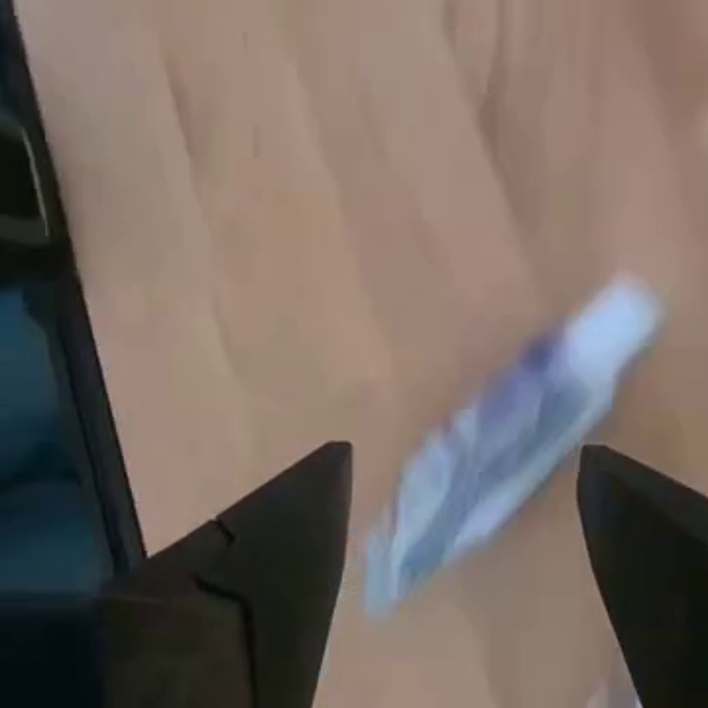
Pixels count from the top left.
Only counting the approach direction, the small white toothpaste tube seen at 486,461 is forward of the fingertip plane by 44 mm.
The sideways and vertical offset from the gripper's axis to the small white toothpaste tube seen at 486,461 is 6 mm to the right and 24 mm down.
